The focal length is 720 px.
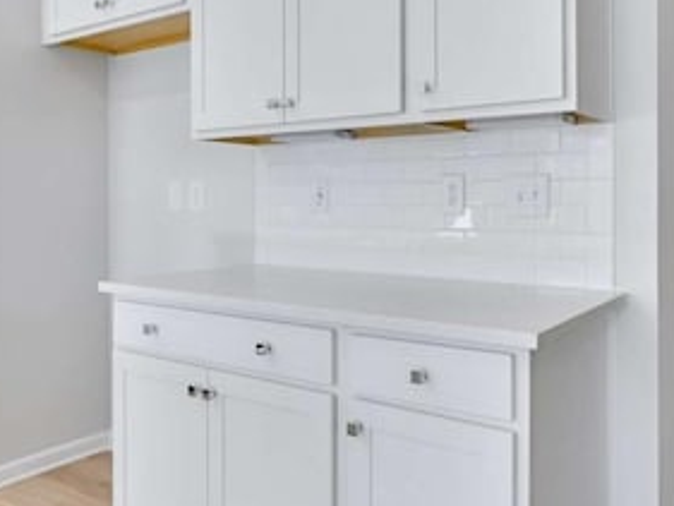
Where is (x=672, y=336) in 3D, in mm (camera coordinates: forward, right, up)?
(1986, 965, -240)

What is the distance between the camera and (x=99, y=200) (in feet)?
11.8

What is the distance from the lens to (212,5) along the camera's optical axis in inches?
100

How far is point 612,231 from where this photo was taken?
194cm

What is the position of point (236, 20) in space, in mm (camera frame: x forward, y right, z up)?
(2458, -322, 766)

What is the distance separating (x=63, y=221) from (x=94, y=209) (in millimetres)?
174

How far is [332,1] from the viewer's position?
2.18 meters

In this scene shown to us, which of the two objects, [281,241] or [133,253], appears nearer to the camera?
[281,241]

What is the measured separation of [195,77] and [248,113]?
0.30 metres

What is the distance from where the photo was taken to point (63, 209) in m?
3.46

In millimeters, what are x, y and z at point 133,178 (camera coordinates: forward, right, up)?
(3538, -945, 347)

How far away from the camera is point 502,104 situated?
1.84m

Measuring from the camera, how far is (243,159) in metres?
3.02

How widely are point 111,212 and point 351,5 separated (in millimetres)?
1941

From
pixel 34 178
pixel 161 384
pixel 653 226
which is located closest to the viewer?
pixel 653 226

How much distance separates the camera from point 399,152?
8.03 feet

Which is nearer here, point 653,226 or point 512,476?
point 512,476

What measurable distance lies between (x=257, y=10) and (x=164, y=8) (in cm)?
53

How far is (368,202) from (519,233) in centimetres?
60

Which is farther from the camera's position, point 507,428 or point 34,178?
point 34,178

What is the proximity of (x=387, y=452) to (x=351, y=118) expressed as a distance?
1005 millimetres

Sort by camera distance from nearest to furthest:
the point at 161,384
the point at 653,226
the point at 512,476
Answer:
the point at 512,476 → the point at 653,226 → the point at 161,384

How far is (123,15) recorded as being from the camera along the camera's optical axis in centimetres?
294
